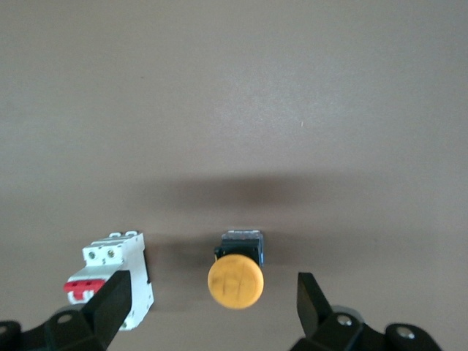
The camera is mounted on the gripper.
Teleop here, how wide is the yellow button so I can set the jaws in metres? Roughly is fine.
0.04m
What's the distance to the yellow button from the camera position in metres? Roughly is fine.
0.19m
